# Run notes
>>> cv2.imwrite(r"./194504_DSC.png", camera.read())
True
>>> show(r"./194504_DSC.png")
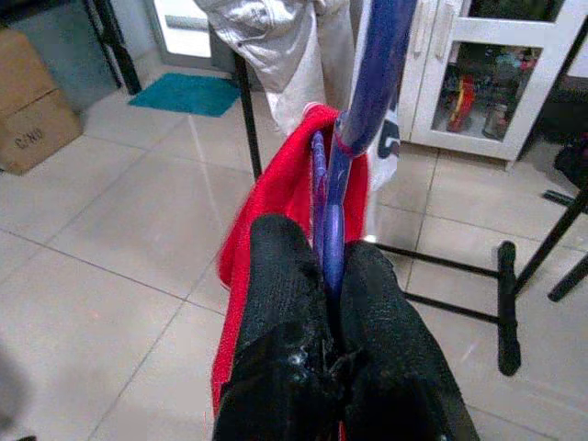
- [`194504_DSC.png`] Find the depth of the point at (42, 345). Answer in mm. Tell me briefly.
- Close to 893 millimetres.
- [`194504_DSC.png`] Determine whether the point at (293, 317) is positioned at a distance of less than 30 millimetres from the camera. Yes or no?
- No.
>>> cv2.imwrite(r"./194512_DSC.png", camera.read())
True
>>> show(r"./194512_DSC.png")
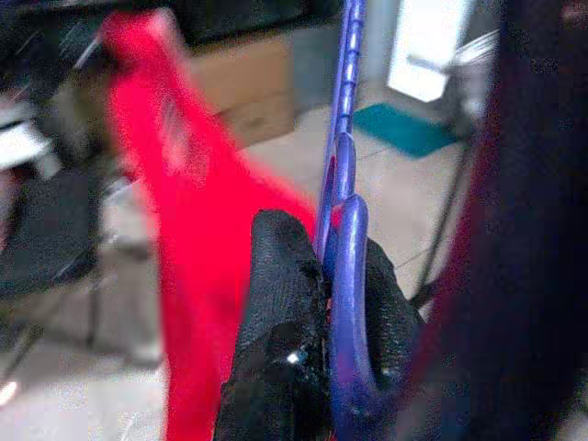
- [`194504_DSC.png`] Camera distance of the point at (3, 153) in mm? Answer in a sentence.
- I'd say 1289 millimetres.
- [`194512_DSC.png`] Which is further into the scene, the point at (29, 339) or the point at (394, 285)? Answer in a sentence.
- The point at (29, 339) is the more distant one.
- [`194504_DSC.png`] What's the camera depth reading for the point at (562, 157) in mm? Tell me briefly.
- Somewhere near 1170 millimetres.
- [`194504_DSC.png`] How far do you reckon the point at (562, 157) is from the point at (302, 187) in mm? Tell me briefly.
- Just about 1337 millimetres.
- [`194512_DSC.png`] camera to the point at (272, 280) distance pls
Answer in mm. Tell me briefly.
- Roughly 67 millimetres.
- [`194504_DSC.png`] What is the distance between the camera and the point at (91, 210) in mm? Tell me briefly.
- 1195 millimetres, roughly.
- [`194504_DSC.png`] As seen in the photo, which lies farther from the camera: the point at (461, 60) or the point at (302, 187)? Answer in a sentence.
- The point at (461, 60) lies farther out.
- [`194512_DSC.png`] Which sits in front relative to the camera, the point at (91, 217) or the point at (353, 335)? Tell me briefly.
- Should be the point at (353, 335).
